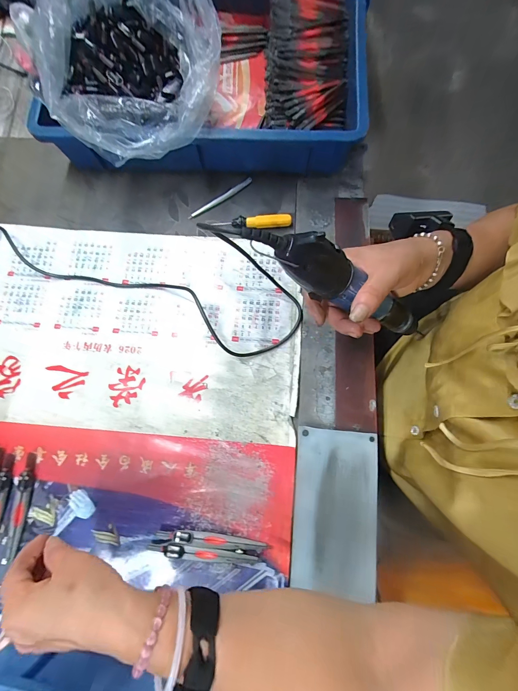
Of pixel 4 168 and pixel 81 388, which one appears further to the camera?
pixel 4 168

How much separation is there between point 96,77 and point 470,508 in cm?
62.2

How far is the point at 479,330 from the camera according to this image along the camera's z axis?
26.6 cm

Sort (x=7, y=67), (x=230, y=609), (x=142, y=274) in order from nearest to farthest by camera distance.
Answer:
(x=230, y=609) → (x=142, y=274) → (x=7, y=67)

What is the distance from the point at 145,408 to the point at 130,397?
0.03 meters

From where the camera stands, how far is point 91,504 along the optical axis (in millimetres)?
362

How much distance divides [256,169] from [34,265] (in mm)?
348

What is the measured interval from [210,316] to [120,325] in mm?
125

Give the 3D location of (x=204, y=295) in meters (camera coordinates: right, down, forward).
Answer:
(-0.075, -0.069, 0.411)

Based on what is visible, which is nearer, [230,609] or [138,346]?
[230,609]

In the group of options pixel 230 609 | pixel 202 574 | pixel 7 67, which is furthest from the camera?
pixel 7 67

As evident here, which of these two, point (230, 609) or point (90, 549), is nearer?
point (230, 609)

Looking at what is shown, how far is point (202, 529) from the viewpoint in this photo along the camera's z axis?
1.147 feet

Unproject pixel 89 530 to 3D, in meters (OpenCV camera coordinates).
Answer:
(-0.202, 0.221, 0.355)

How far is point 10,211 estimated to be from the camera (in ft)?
1.48

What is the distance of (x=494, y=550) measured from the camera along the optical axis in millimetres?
202

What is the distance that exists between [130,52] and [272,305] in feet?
1.28

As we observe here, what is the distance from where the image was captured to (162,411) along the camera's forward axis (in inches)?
15.04

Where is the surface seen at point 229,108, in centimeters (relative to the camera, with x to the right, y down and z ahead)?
(-4.7, -38.1, 47.9)

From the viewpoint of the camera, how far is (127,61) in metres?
0.40

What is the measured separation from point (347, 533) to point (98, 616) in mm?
249

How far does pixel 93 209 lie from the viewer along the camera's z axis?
17.47 inches

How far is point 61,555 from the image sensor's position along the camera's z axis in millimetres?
261
